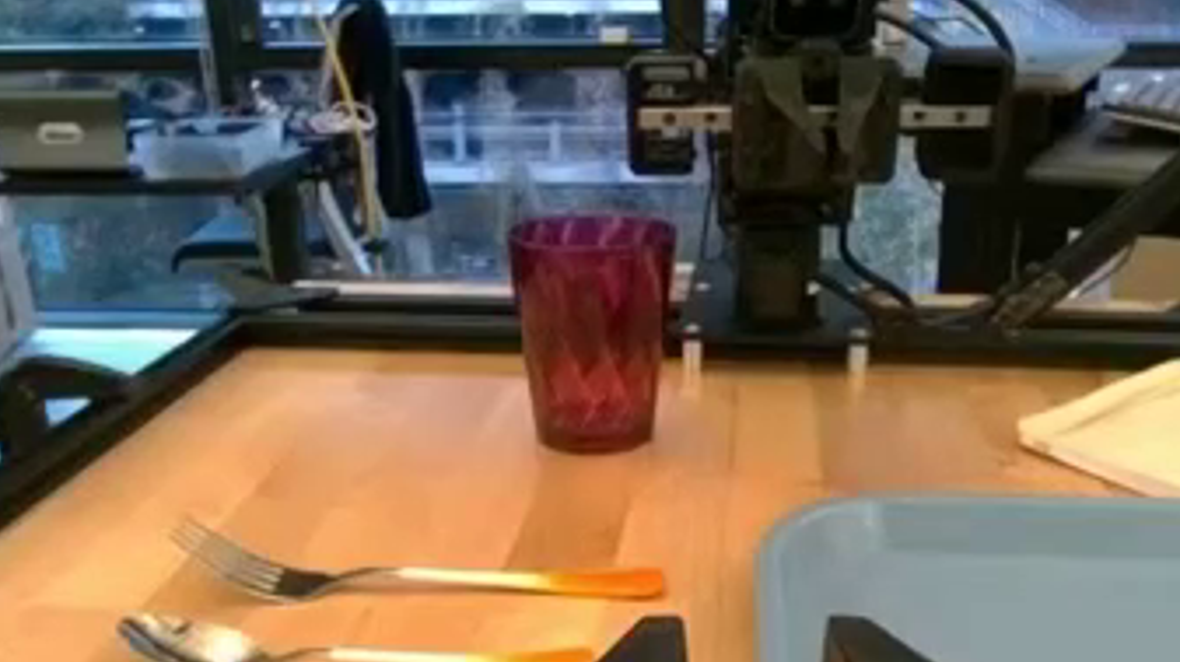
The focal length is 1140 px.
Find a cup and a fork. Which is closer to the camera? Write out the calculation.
Cup: at (590, 260), depth ~ 57.1 cm
Fork: at (288, 583), depth ~ 48.1 cm
Comparison: 48.1 < 57.1
Answer: fork
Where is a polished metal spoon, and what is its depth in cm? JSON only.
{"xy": [208, 653], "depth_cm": 41.8}
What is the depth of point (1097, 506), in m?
0.497
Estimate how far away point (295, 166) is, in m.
2.144
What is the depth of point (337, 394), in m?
0.693
